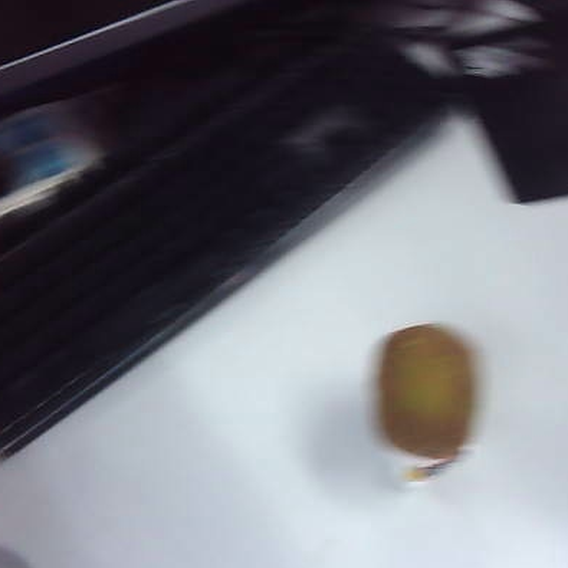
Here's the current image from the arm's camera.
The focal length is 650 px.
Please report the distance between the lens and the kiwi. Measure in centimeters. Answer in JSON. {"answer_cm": 31.8}
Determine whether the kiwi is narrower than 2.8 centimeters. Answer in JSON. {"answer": false}
